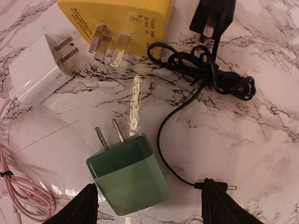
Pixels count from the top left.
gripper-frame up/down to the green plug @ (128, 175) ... Up by 1.5 cm.
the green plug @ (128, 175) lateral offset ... Left by 1.1 cm.
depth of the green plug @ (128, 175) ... 8.8 cm.
